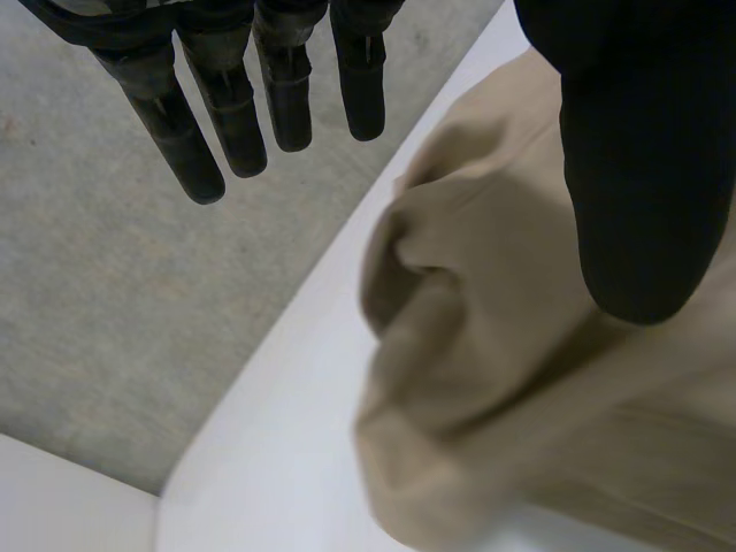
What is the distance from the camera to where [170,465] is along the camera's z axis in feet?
2.117

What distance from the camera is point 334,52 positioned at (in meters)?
0.645

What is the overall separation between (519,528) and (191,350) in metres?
0.543

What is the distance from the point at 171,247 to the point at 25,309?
187mm

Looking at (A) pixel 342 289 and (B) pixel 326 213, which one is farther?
(B) pixel 326 213

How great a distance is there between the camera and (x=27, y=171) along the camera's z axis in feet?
1.759

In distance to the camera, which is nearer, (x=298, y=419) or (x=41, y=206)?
(x=298, y=419)

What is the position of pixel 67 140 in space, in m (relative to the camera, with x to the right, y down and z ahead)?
(-0.369, -0.170, 0.546)

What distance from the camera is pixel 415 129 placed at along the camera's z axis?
69.4 centimetres

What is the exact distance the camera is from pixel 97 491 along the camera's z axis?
567 millimetres

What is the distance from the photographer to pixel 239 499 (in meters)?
0.423

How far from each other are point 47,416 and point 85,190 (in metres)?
0.299

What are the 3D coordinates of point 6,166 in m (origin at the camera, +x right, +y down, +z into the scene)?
(-0.429, -0.134, 0.529)

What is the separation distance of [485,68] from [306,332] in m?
0.421

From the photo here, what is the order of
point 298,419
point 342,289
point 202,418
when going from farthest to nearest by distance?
point 202,418 → point 342,289 → point 298,419

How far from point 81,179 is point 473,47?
59.9 centimetres

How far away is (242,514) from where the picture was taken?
40.3cm

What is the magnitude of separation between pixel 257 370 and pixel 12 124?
0.414 metres

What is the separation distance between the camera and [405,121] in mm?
702

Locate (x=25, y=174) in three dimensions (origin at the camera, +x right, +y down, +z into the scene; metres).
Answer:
(-0.412, -0.127, 0.537)

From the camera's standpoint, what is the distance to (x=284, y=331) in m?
0.608

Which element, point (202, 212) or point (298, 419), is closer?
point (298, 419)

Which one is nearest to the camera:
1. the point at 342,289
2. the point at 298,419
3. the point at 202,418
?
the point at 298,419
